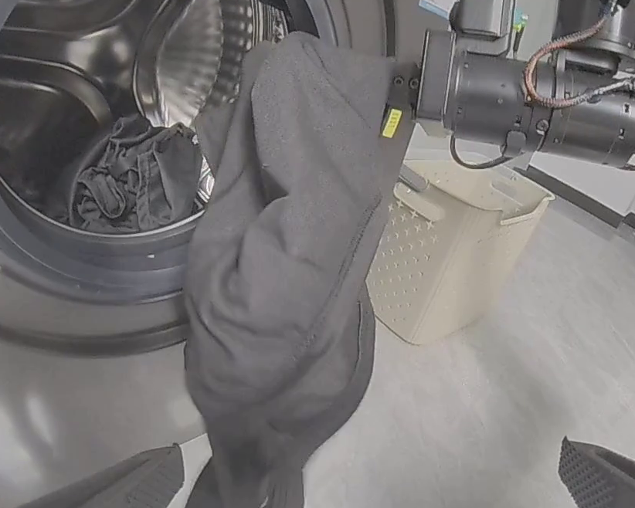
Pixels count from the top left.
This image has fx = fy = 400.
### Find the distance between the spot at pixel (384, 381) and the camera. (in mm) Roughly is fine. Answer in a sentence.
I'd say 738 millimeters.

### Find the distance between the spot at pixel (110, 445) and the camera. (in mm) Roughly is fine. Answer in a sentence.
I'd say 438 millimeters.

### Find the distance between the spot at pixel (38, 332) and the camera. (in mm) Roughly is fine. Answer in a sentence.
I'd say 306 millimeters.

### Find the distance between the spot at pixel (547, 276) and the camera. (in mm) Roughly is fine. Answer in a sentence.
I'd say 1256 millimeters.

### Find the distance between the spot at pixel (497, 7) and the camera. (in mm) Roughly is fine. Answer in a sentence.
I'd say 198 millimeters.

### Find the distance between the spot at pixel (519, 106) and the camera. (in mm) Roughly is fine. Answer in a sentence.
I'd say 206 millimeters.

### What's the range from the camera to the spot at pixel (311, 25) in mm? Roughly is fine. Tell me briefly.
317 millimeters or so.

